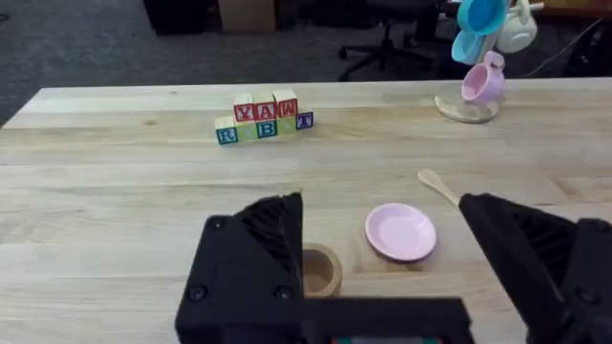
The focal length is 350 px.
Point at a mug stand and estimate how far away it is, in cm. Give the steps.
Location: (469, 113)
Endpoints: (436, 96), (497, 113)
Size in the image = √((497 − 436)² + (113 − 96)²) = 63 px
Physical size ≈ 10.0 cm
Depth = focal length × physical size ÷ size in the image = 350 × 10.0 ÷ 63 = 55.6 cm
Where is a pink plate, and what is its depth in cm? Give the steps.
Location: (400, 230)
Endpoints: (365, 232), (434, 232)
Size in the image = 434 − 365 = 69 px
Physical size ≈ 7.8 cm
Depth = focal length × physical size ÷ size in the image = 350 × 7.8 ÷ 69 = 39.6 cm
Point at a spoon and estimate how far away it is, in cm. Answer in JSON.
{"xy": [430, 180], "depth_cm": 46.4}
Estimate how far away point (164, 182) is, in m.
0.48
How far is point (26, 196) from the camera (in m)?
0.46
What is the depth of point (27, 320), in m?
0.34
